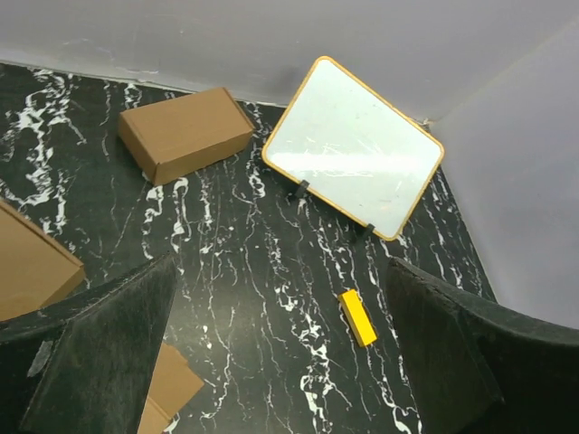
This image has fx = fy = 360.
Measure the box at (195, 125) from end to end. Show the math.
Actual span ≈ 18.6 cm
Edge pixels: (131, 153), (238, 107)
Span in the image = sqrt((238 - 131)^2 + (153 - 107)^2) = 116 px
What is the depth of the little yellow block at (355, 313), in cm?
55.9
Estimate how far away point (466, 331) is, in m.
0.083
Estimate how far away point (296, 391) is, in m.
0.488
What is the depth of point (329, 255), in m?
0.613
